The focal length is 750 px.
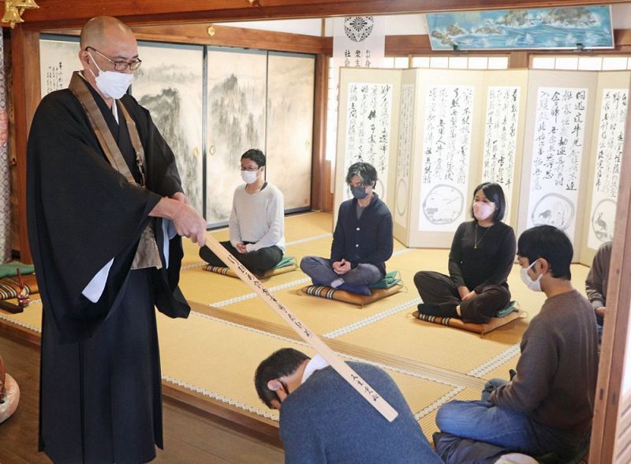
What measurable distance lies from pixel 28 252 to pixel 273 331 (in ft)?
8.16

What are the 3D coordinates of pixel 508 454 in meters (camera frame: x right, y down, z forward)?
(0.69, 0.80, 2.67)

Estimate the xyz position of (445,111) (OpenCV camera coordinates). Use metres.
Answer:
(1.21, -1.12, 6.96)

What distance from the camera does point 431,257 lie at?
22.2 ft

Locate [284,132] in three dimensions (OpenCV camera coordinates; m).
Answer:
(-0.36, -1.15, 8.62)

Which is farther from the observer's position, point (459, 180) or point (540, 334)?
point (459, 180)

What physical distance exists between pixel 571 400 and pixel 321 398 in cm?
123

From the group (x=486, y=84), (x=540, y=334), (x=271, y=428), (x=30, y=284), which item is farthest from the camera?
(x=486, y=84)

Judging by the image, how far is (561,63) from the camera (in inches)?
286

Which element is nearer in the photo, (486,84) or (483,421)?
(483,421)

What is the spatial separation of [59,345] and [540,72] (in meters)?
5.08

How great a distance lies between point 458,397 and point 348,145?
432 cm

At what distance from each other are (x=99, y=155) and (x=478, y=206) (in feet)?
9.93

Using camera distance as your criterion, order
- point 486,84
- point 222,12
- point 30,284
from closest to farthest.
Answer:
point 222,12 < point 30,284 < point 486,84

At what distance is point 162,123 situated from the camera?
23.7 feet

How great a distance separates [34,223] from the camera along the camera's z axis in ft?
8.07

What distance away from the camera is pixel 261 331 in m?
4.54

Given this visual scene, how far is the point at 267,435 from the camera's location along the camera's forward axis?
3.21m

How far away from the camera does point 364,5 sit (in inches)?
134

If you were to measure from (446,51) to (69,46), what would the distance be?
3.73 metres

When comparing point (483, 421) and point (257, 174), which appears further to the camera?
point (257, 174)

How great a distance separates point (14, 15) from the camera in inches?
190

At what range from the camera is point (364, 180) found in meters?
5.39
